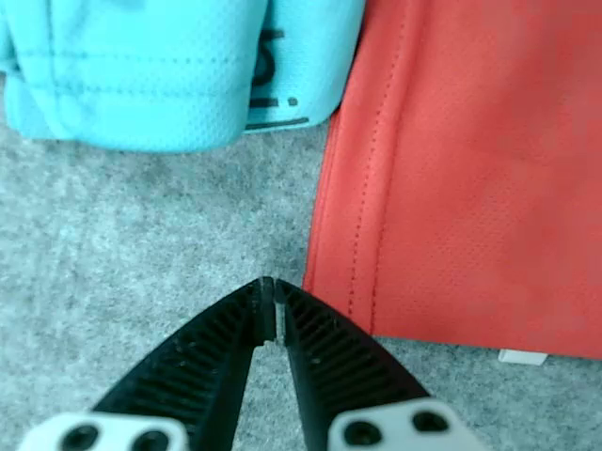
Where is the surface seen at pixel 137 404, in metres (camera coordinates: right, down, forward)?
(-0.029, 0.035, 0.082)

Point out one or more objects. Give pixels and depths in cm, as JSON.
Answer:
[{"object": "small white tag", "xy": [522, 357], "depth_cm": 13.8}]

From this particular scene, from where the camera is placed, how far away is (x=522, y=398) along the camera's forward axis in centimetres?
14.2

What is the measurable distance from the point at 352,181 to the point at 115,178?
0.069m

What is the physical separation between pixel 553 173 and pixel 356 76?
0.212 ft

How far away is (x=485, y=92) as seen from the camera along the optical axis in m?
0.119

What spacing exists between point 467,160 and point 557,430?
9.8 centimetres

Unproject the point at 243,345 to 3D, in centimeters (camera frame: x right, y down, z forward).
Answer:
(-1.1, 3.0, 10.4)

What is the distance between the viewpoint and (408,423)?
0.075 metres

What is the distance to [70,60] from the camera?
0.088 meters

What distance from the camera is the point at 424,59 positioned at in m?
0.117

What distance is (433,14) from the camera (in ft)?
0.377

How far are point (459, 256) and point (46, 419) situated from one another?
14.1 cm

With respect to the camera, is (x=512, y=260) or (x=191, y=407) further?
(x=512, y=260)

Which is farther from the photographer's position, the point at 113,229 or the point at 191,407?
the point at 113,229

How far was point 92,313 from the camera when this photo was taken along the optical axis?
13.3 centimetres

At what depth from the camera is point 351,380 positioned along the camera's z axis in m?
0.087
